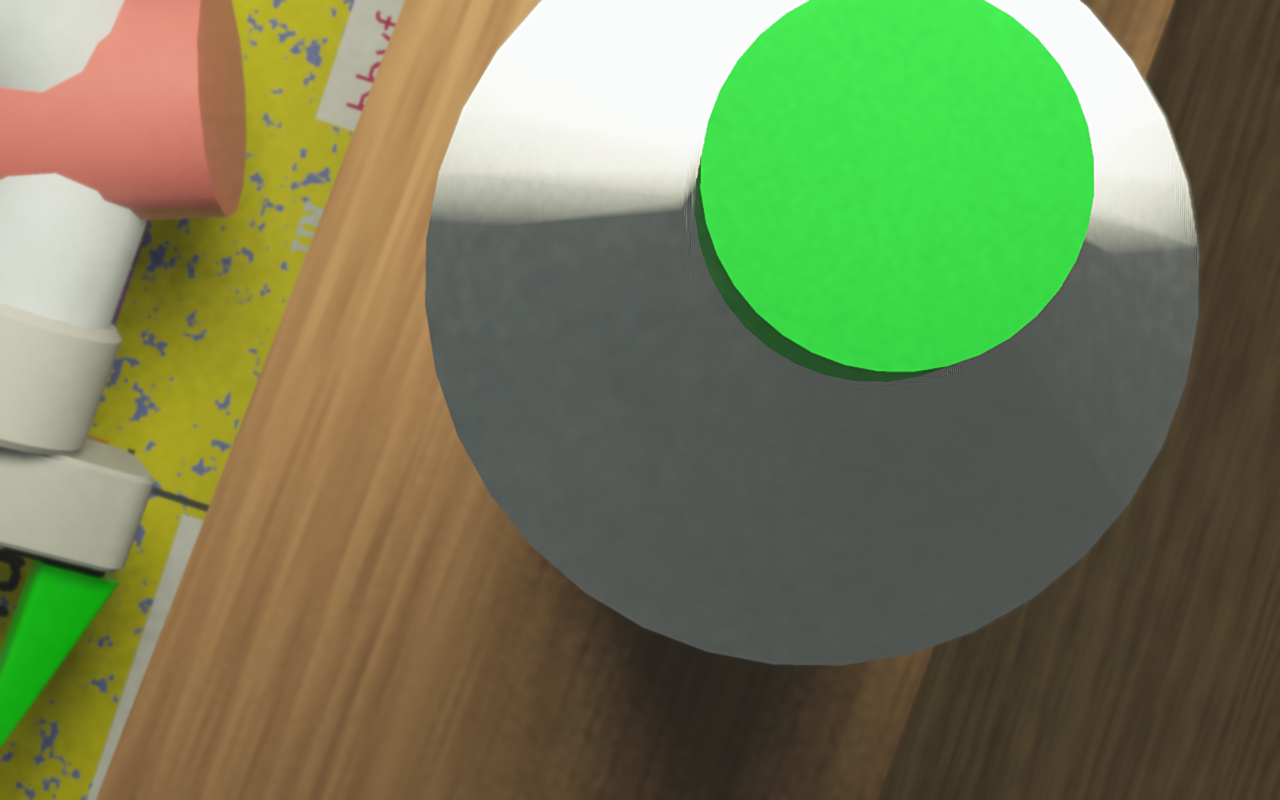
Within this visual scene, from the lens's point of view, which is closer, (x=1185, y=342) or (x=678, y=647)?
(x=1185, y=342)

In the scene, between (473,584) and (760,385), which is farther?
(473,584)

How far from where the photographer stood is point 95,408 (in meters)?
0.702

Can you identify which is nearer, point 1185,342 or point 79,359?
point 1185,342

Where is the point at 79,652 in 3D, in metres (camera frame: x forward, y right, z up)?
(0.847, -0.227, -0.102)

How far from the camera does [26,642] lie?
2.356 ft

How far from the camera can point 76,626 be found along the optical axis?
724mm

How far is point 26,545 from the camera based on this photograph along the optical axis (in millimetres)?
695

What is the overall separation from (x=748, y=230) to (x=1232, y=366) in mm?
1541

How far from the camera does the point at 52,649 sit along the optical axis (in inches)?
28.44

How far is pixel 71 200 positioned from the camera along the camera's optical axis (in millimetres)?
667

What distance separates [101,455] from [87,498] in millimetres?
24

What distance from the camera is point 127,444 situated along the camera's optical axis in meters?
0.851

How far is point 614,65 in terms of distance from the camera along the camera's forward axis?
210 mm

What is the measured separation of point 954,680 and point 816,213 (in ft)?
4.918

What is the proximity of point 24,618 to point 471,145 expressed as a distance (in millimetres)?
531

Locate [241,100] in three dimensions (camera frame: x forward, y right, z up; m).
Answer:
(0.725, -0.138, 0.104)
